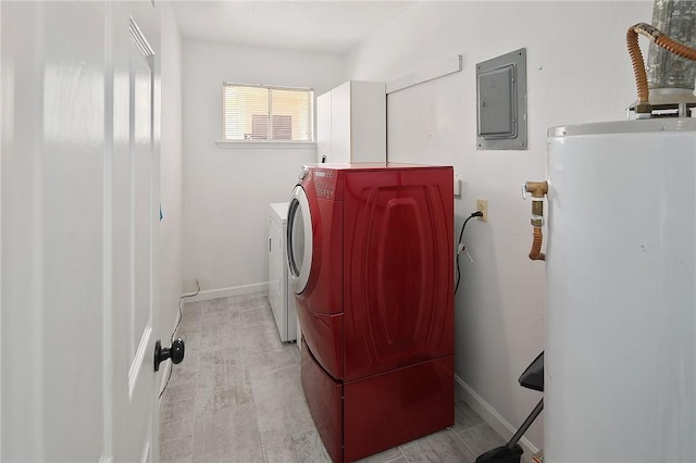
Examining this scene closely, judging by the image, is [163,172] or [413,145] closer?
[163,172]

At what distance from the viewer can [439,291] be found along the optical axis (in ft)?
6.53

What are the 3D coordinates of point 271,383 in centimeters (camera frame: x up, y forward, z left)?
(-101, 250, 51)

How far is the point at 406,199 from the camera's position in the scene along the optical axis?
186 centimetres

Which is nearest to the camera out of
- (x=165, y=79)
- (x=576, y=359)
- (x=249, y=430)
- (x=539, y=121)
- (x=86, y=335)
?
(x=86, y=335)

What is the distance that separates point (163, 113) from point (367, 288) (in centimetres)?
176

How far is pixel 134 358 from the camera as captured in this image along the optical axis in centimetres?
71

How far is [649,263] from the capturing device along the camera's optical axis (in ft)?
2.28

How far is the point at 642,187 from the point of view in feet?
2.27

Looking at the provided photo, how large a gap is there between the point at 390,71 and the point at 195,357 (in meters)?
2.77

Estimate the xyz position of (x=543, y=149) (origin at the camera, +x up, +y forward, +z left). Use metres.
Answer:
(0.38, 1.72, -0.89)

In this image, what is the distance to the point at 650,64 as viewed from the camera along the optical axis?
0.94 meters

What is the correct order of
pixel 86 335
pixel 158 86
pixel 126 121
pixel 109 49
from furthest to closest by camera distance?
pixel 158 86, pixel 126 121, pixel 109 49, pixel 86 335

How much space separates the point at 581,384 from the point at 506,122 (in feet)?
4.70

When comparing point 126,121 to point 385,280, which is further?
point 385,280

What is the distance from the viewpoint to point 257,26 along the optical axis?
3328mm

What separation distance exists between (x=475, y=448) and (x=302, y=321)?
1.11 metres

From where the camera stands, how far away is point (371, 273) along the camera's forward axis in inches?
71.2

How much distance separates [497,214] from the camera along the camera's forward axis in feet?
6.61

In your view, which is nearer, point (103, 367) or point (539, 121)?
point (103, 367)

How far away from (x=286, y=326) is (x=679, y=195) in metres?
2.71

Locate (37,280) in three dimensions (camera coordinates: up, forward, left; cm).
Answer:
(-4, 31, 25)

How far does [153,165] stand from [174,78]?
8.67 ft
